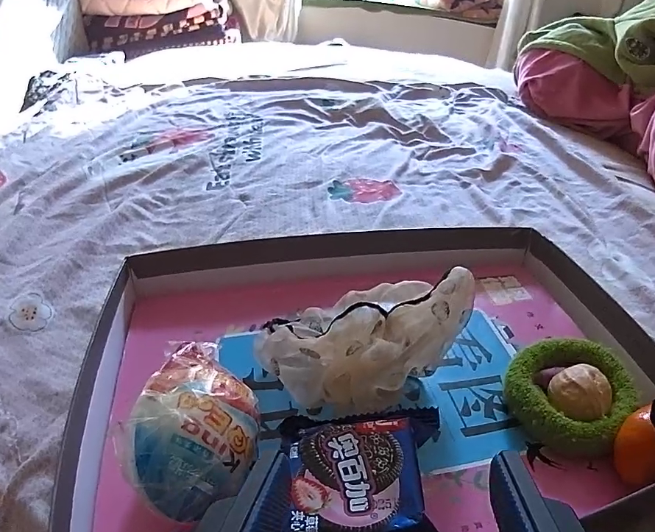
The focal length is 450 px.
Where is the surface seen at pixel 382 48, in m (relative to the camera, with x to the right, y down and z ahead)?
(0.293, -1.375, 2.618)

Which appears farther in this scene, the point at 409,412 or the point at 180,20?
the point at 180,20

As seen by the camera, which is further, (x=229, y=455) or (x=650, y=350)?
(x=650, y=350)

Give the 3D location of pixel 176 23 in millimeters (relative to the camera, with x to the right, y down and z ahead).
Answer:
(-621, -972, 1555)

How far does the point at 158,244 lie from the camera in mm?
353

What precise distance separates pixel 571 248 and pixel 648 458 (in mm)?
261

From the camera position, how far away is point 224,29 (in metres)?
1.667

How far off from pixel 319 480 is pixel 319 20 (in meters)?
2.799

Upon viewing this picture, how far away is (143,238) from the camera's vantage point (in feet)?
1.178

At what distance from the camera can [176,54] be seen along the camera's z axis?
49.89 inches

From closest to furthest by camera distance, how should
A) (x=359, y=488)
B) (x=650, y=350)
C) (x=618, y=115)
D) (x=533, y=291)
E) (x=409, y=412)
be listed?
(x=359, y=488), (x=409, y=412), (x=650, y=350), (x=533, y=291), (x=618, y=115)

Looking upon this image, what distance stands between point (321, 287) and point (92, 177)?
0.316m

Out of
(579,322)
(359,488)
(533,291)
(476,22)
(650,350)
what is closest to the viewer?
(359,488)

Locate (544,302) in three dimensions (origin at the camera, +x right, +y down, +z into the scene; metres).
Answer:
(0.149, 0.022, 0.290)

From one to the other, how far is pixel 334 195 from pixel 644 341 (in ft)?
0.985

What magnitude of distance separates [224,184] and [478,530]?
0.384 meters

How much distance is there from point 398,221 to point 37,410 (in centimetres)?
31.6

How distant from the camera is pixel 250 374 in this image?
0.236 meters

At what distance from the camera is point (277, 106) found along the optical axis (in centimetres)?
67.3

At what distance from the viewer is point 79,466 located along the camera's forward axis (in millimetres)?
162

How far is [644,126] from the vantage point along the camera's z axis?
657 mm

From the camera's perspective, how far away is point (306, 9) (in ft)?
7.971

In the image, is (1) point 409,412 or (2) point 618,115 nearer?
(1) point 409,412
